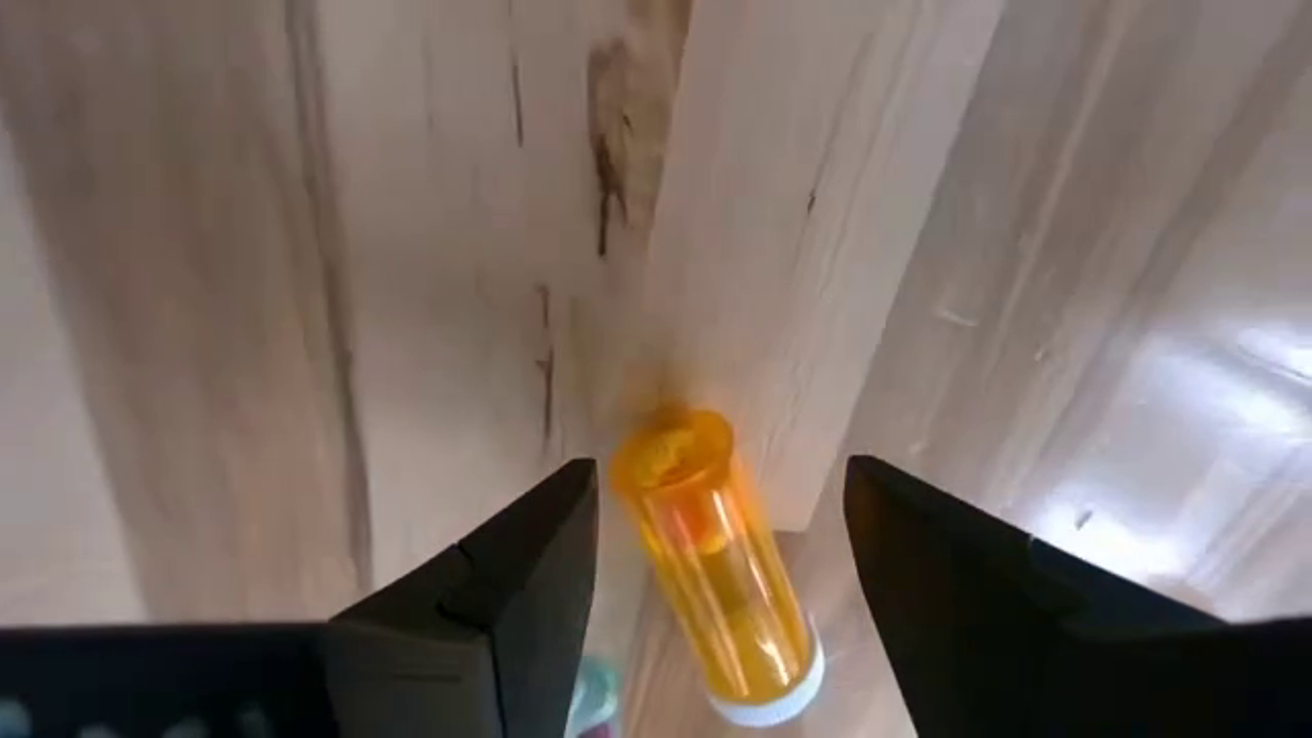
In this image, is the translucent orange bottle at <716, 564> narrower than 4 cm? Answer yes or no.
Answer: Yes.
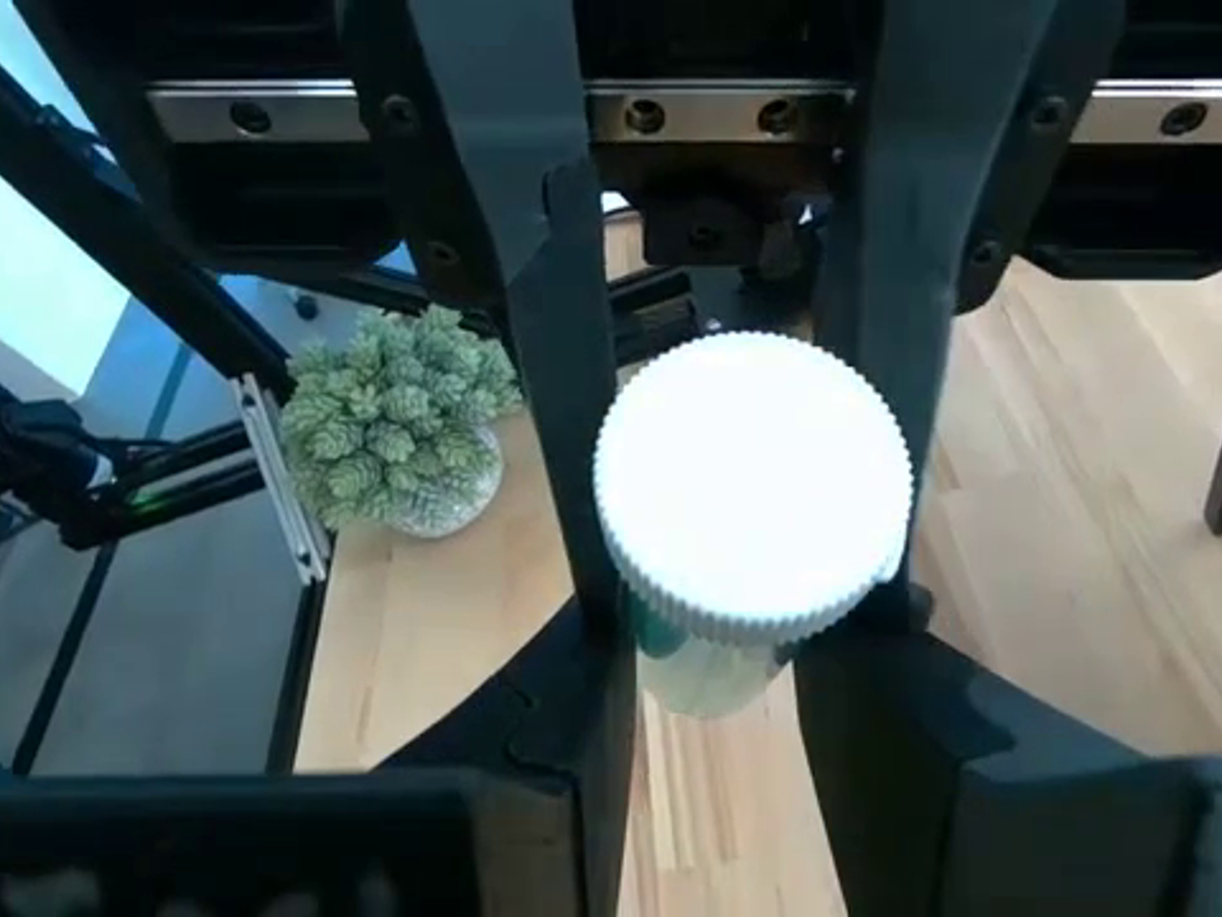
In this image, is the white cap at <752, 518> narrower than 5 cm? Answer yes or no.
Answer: Yes.
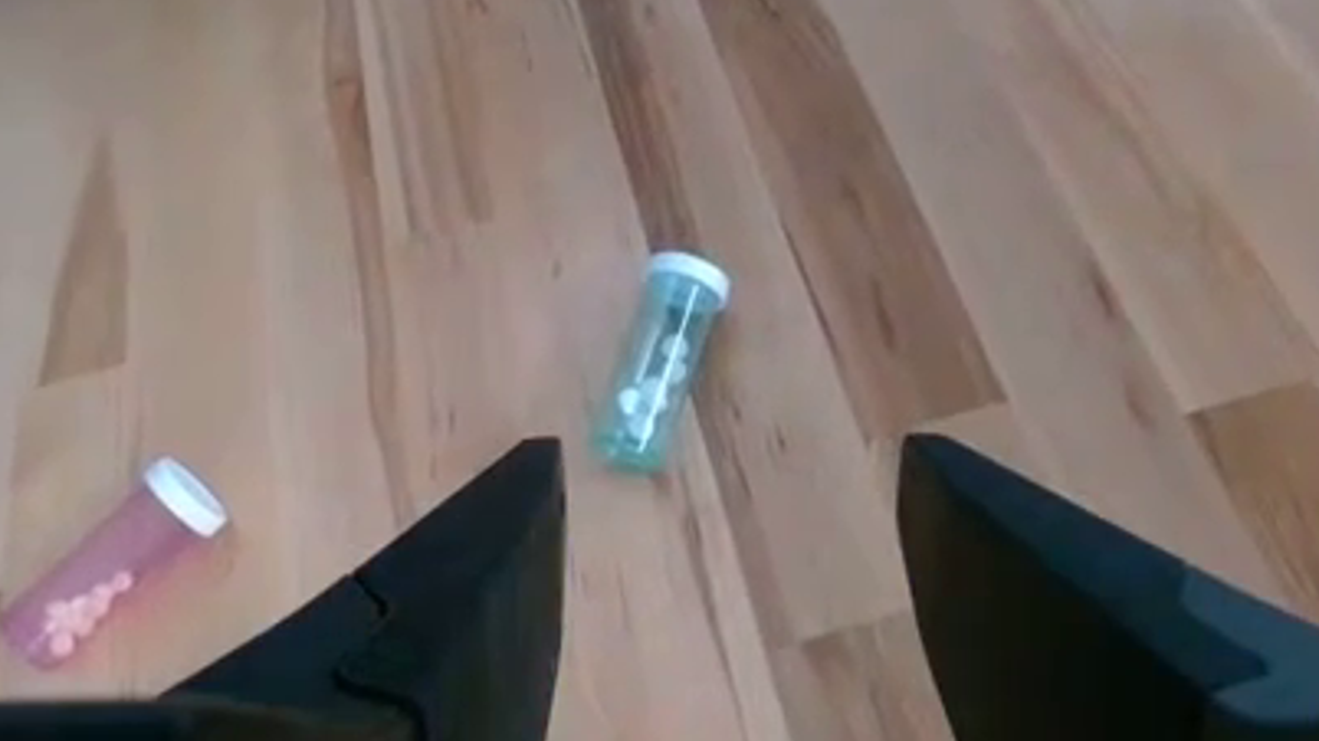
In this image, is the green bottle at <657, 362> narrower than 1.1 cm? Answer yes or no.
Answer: No.
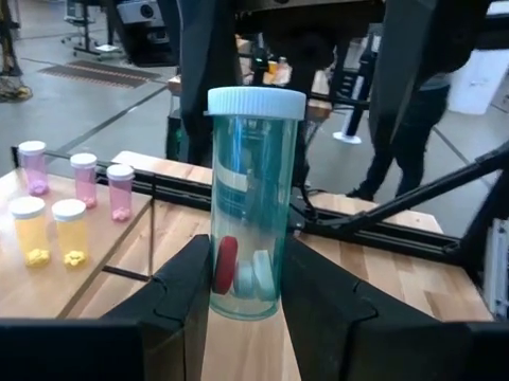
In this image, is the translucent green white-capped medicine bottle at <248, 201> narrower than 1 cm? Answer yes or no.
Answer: No.
